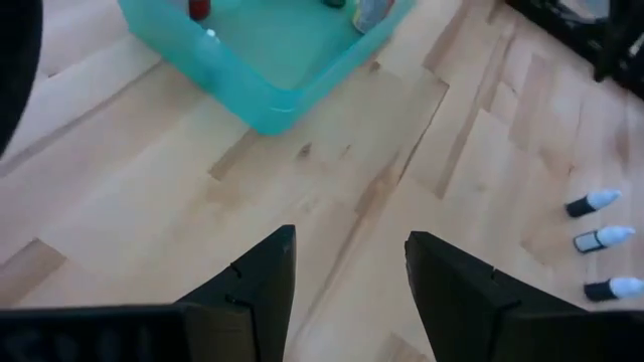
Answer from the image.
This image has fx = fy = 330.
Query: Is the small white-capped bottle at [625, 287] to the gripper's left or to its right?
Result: My answer: right.
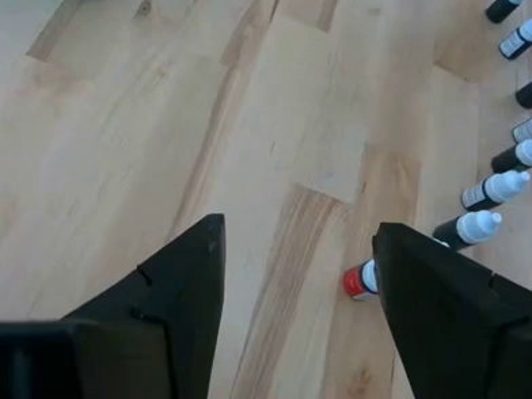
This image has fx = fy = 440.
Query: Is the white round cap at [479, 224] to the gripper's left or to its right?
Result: My answer: right.
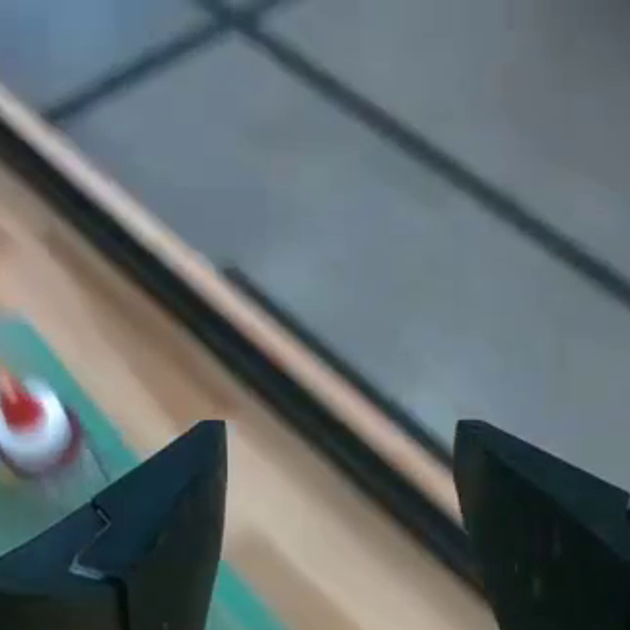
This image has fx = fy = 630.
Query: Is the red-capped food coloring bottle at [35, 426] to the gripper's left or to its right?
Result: My answer: left.
